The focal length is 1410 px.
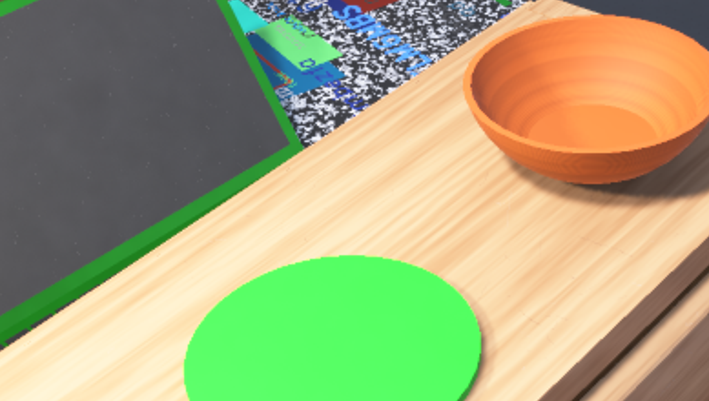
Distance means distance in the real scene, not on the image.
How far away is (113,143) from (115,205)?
43 mm

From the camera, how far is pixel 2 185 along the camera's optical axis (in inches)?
37.94

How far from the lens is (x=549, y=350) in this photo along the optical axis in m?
0.458

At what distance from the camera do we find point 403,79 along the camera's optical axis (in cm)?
118.1

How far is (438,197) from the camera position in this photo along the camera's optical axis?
0.531 metres

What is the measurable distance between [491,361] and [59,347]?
0.475 feet

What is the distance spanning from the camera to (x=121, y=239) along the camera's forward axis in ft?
3.292

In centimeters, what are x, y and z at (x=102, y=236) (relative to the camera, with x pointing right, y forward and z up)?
(-17.1, 99.7, -2.4)

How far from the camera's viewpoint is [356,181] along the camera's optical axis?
545 millimetres

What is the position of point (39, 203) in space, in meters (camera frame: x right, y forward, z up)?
(-0.209, 0.975, -0.002)

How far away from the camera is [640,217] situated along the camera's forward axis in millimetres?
509

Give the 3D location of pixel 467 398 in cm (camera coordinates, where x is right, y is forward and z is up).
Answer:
(3.6, 44.5, -6.2)

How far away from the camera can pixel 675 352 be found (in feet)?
1.575

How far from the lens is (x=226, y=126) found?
3.463 feet
